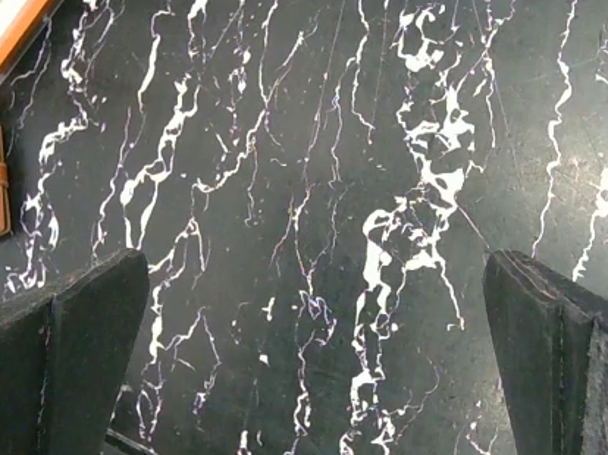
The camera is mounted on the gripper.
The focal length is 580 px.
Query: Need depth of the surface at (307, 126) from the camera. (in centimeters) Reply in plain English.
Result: The camera sees the surface at (307, 126) at a depth of 39.9 centimeters.
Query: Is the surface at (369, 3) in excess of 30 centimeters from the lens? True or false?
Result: true
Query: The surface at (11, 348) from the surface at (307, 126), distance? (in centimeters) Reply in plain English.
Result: As the crow flies, the surface at (11, 348) to the surface at (307, 126) is 32.4 centimeters.
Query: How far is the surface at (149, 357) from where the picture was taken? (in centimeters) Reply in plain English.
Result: The range from the camera to the surface at (149, 357) is 45.5 centimeters.
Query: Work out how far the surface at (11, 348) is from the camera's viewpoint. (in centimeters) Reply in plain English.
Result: The surface at (11, 348) has a depth from the camera of 9.0 centimeters.
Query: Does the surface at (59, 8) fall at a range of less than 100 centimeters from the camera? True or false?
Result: true
